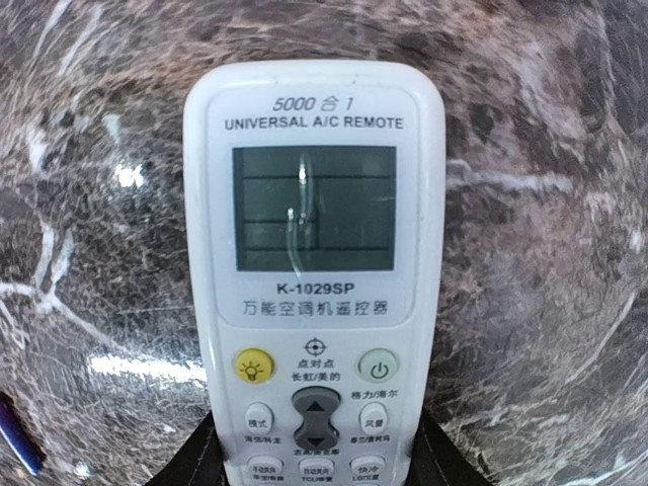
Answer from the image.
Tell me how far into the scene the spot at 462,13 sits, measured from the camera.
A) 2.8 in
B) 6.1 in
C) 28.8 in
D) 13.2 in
A)
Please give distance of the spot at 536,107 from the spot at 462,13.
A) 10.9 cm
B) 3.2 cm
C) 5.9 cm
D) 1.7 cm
B)
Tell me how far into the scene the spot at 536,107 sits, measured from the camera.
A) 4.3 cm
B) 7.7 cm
B)
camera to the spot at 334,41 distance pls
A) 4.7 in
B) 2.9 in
B)
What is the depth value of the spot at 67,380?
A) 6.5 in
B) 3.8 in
B)
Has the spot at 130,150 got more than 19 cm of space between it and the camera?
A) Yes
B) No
B)
